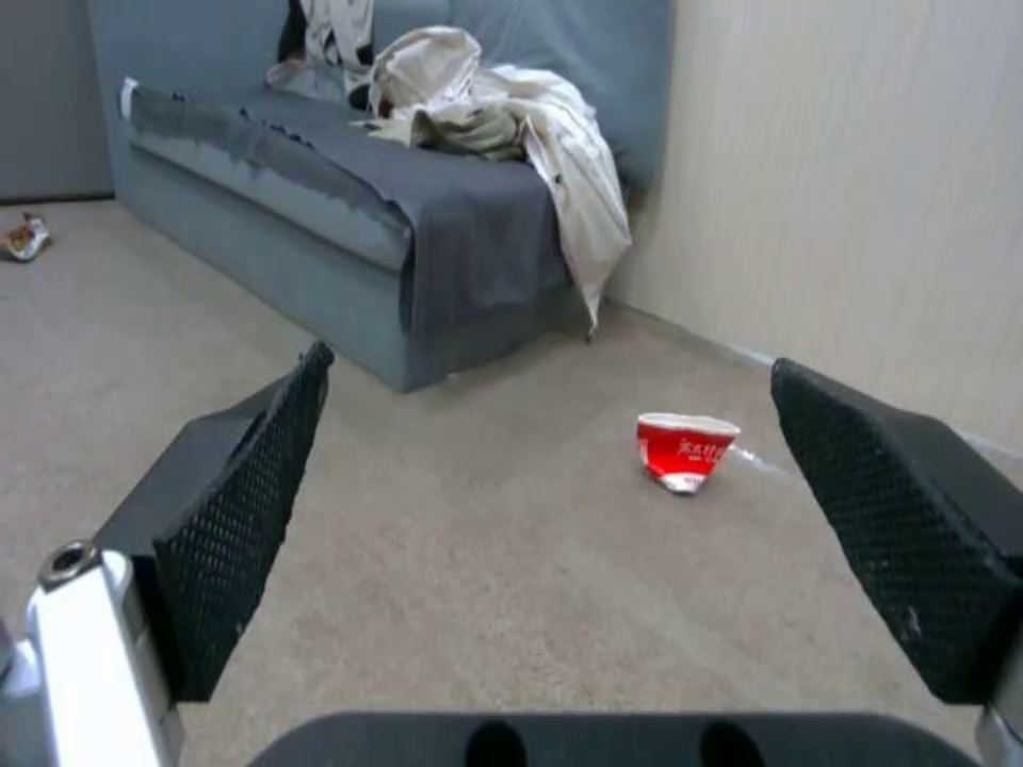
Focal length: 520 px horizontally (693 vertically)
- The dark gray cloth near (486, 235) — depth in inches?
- 34.9 inches
